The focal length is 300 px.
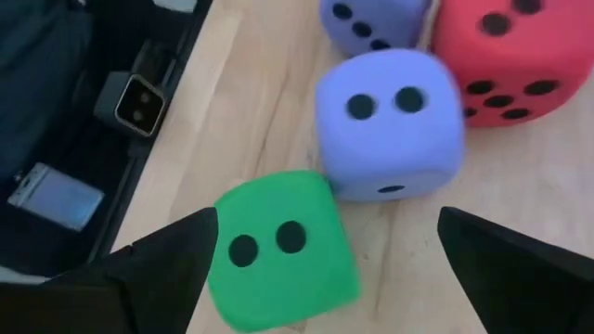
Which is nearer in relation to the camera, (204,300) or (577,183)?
(577,183)

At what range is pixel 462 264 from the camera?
9.6 cm

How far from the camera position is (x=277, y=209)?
0.174 metres

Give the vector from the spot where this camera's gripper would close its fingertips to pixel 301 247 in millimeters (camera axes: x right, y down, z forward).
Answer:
(-9, 21, 56)

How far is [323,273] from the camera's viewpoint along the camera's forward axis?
0.522 feet

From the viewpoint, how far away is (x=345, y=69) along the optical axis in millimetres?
188

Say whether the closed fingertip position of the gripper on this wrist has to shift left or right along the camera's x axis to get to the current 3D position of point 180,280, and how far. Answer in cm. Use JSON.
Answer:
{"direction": "left", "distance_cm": 4.2}

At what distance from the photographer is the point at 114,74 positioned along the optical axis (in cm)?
27.0

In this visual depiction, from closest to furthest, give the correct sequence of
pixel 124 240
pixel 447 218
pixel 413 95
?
1. pixel 447 218
2. pixel 413 95
3. pixel 124 240

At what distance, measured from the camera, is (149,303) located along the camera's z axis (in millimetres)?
70

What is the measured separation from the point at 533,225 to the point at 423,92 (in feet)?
0.427

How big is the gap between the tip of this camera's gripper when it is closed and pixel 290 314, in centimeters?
7.6

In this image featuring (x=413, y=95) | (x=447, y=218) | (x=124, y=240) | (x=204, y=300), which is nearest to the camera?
(x=447, y=218)

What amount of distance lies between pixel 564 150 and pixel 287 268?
0.692 ft

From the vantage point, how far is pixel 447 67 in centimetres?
18.4

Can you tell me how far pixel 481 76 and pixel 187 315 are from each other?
7.52 inches

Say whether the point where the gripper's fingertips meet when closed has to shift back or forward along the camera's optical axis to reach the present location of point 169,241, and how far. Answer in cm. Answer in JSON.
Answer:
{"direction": "back", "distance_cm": 2.9}

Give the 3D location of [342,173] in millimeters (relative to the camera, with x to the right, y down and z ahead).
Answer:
(27, 0, 186)

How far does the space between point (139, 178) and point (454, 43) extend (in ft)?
0.978

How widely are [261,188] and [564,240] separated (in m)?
0.201

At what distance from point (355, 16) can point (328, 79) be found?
0.226 ft

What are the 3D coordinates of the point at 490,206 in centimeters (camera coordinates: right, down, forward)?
(13.7, 2.3, 22.0)

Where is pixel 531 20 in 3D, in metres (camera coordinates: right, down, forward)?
(0.124, -0.081, 0.164)

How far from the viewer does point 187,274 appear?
0.087m

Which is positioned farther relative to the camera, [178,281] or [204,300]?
[204,300]

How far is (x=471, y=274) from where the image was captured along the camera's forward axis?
92 millimetres
